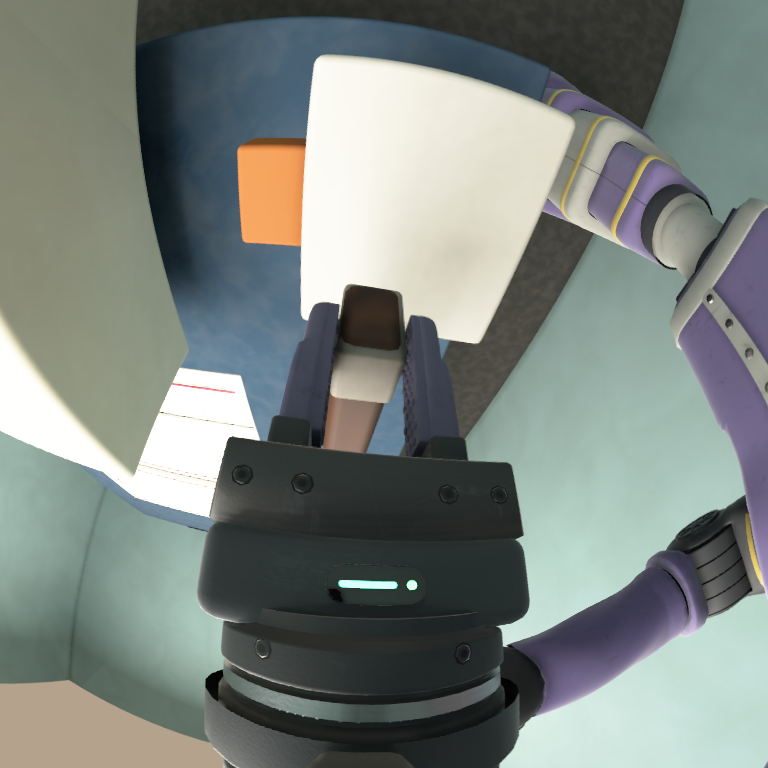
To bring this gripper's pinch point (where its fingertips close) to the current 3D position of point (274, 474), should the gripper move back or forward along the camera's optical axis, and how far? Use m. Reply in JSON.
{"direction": "back", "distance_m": 0.064}

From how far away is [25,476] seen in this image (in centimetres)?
144.6

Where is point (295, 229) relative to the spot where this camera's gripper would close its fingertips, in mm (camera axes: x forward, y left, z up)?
(61, 52, 75)

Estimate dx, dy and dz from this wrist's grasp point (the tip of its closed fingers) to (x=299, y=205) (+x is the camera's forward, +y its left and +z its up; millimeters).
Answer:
(48, 47, 86)

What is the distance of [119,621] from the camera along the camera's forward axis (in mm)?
1823

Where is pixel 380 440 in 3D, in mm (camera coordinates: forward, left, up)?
(741, 8, -129)

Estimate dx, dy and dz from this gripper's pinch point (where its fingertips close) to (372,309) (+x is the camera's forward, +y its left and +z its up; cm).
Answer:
(-0.4, 0.0, 0.5)

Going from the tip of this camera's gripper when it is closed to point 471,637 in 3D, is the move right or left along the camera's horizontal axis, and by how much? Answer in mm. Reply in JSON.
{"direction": "right", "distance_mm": 20}

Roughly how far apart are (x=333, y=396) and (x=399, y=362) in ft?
0.119

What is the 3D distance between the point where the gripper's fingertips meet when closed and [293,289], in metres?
0.336

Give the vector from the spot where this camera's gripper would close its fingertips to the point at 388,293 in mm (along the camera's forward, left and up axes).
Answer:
(5, -6, 14)

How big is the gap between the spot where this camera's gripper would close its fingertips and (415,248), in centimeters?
8.5

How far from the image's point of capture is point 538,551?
114.9 cm

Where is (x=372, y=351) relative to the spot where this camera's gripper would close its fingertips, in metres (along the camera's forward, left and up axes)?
(-0.014, -0.001, -0.012)

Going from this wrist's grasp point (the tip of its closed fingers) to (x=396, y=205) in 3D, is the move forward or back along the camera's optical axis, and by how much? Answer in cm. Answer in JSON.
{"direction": "forward", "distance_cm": 3.6}

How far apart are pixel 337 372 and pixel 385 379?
1.8 centimetres

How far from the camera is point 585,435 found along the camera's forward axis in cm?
101.9

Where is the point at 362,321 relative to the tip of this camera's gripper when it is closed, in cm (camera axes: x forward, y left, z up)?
(-0.9, 0.3, -0.1)

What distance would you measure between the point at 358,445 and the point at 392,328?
7.2cm

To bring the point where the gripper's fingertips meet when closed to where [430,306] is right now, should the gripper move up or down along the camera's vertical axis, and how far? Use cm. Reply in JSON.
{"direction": "up", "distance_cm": 3.0}
